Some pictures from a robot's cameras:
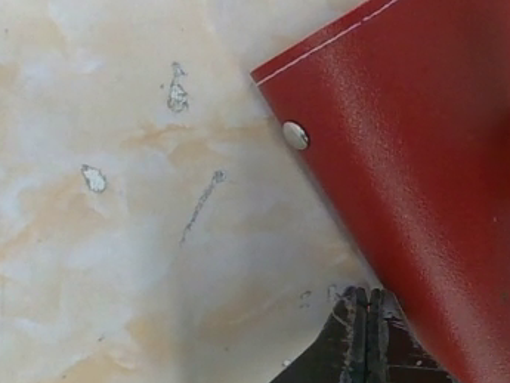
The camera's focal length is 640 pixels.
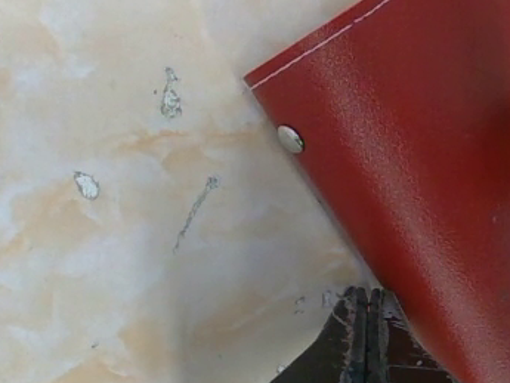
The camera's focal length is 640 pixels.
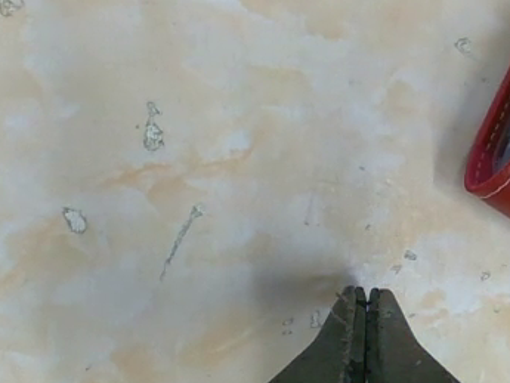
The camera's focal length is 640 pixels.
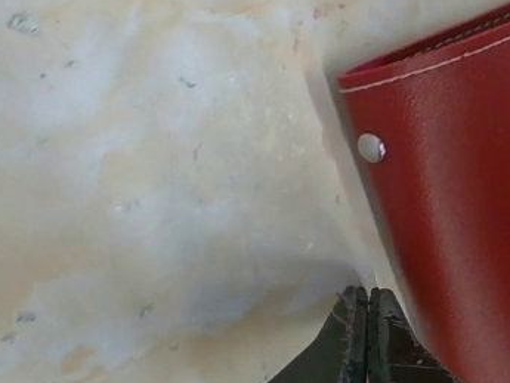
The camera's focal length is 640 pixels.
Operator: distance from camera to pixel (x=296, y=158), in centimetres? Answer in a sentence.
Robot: I'd estimate 14.4cm.
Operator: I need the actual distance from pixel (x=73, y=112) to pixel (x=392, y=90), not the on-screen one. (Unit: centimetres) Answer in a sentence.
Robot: They're about 6.3cm apart.
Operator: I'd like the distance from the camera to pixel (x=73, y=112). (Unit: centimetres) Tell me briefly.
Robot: Approximately 13.1cm.
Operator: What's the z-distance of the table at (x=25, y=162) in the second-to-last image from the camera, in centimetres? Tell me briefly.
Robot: Estimated at 14.3cm.
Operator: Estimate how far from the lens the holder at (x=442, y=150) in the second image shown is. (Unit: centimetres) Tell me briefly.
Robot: About 14.0cm.
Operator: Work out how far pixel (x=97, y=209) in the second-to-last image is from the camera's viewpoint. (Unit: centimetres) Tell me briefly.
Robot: Roughly 14.5cm.
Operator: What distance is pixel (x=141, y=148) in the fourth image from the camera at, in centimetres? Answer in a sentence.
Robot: It's about 13.5cm away.
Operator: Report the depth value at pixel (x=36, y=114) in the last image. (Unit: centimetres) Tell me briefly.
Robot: 12.9cm from the camera.
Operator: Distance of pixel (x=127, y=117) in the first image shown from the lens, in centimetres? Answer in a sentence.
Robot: That's 13.9cm.
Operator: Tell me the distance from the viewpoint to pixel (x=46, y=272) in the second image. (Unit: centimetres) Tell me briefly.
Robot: Depth: 13.3cm.
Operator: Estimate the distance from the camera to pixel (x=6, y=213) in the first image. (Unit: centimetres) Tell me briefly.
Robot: 13.1cm.
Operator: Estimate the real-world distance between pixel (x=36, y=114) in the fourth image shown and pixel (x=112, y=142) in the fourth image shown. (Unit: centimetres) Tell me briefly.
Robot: Estimated: 1.4cm.
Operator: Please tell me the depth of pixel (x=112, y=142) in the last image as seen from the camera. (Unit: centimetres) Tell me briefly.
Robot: 13.3cm, roughly.
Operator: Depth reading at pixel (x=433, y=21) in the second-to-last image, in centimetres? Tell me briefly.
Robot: Estimated at 15.7cm.
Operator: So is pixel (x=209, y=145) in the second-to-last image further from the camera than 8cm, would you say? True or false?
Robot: true
